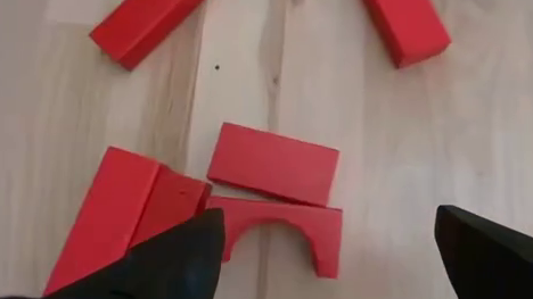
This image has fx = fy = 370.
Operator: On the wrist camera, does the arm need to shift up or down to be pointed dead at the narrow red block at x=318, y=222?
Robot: down
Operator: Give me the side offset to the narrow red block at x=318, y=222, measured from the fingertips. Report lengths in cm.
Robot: left by 0.1
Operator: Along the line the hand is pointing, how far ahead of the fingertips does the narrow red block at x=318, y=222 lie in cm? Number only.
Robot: 4.3
